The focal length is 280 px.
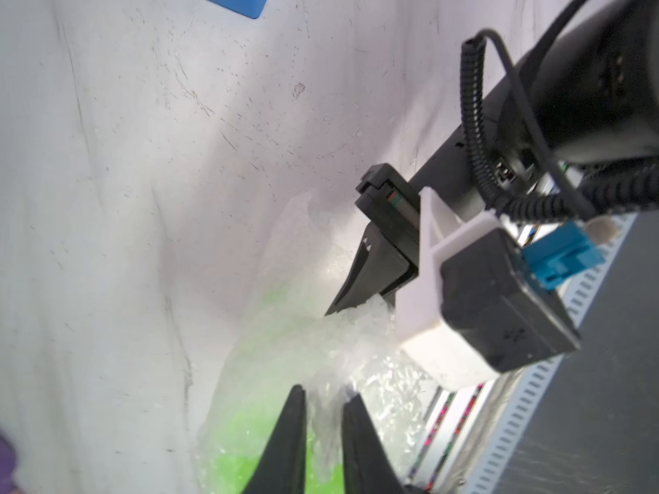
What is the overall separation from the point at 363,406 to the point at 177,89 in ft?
0.966

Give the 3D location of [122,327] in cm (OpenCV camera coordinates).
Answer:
(-20.8, 7.6, 27.8)

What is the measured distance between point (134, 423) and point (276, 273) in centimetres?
21.0

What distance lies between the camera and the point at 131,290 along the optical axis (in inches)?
10.80

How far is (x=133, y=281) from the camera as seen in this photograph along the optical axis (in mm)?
274

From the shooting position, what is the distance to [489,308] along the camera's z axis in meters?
0.082

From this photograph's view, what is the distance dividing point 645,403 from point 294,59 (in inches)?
24.09

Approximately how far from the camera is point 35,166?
0.814ft

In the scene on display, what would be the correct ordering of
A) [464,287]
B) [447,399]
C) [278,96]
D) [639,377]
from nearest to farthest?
[464,287]
[278,96]
[447,399]
[639,377]

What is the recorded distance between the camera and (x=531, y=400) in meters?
0.361

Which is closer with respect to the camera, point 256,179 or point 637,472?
point 256,179

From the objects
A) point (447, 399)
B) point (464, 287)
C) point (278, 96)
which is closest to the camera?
point (464, 287)

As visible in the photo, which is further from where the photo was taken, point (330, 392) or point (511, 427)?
point (511, 427)

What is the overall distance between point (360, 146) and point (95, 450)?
0.406 metres

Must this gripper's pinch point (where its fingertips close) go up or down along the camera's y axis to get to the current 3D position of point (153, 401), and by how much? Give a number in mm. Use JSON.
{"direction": "down", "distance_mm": 103}

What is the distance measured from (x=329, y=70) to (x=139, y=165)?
0.664 feet

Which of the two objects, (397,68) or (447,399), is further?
(447,399)

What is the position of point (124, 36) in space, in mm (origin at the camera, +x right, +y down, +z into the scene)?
(-184, -177, 245)

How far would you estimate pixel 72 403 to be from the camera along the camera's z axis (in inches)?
11.06

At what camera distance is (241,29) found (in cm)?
25.8

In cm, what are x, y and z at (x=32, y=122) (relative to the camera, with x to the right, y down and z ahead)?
(-26.4, -10.4, 24.3)

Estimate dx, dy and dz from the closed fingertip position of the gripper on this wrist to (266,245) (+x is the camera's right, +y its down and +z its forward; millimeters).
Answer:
(-65, -51, 191)

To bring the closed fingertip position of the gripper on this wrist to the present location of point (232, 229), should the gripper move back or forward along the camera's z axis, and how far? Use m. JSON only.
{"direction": "forward", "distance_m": 0.184}

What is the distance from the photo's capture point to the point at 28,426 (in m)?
0.278

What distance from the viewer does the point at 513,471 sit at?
1.212 feet

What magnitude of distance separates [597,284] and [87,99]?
1.938 ft

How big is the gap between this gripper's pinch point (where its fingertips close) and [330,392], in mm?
8
